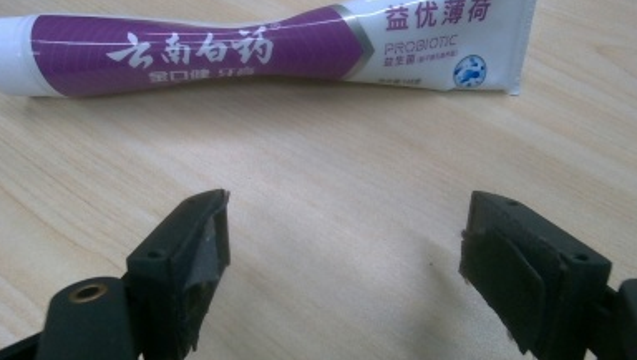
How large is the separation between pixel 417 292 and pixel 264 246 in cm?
5.1

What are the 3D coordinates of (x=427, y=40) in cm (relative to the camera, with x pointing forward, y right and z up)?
(12.5, 3.7, 4.8)

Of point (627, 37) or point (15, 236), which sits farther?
point (627, 37)

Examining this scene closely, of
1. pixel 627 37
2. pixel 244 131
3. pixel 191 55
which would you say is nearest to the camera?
pixel 191 55

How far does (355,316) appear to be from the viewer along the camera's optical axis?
0.363 feet

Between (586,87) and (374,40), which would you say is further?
(586,87)

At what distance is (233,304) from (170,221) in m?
0.046

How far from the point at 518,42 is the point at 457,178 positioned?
0.179ft

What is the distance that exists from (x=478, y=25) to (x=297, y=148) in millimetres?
77

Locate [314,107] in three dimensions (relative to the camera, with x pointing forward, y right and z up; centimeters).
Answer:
(14.3, -0.2, 2.9)

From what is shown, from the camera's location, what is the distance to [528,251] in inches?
2.82

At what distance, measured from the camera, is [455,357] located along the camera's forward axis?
0.106 m

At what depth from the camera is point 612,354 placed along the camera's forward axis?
6.0 cm

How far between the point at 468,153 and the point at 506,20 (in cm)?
4.8

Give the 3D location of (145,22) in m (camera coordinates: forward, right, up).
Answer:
(0.120, -0.058, 0.053)

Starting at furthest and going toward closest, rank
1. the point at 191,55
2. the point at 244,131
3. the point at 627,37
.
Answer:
the point at 627,37 > the point at 244,131 > the point at 191,55

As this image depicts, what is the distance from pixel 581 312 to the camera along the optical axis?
0.064 meters

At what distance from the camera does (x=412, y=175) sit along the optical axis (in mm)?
131

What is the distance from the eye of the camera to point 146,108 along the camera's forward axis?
0.465 ft

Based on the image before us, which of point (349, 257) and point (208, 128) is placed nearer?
point (349, 257)

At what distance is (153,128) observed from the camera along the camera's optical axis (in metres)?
0.138

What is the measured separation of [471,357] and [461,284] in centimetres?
2.1

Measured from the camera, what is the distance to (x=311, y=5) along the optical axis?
167mm
